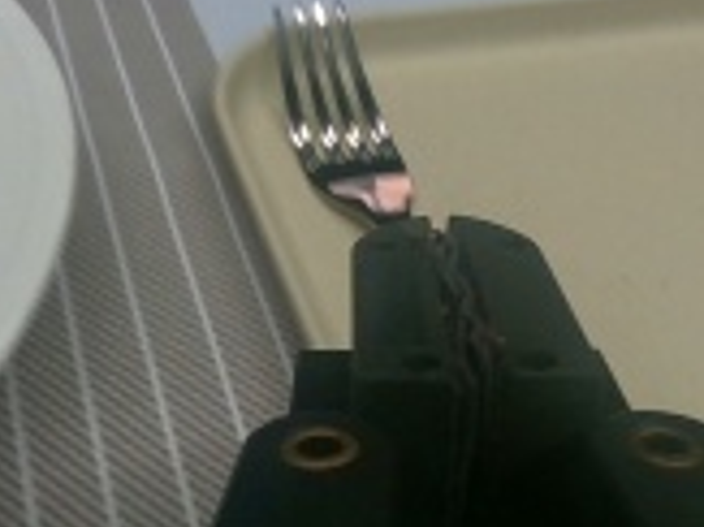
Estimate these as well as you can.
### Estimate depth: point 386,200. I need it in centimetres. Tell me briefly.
Relative to the camera, point 386,200 sits at a depth of 21.3 centimetres.

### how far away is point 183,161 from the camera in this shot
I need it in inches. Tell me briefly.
Seen from the camera, point 183,161 lies at a depth of 8.7 inches.

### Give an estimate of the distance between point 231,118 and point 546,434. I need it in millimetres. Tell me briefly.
The distance separating point 231,118 and point 546,434 is roughly 150 millimetres.

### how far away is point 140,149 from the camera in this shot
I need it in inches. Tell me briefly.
Point 140,149 appears at a camera distance of 8.8 inches.

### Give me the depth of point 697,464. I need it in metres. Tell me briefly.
In this image, the depth of point 697,464 is roughly 0.071 metres.

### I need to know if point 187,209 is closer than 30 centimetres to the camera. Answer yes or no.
Yes

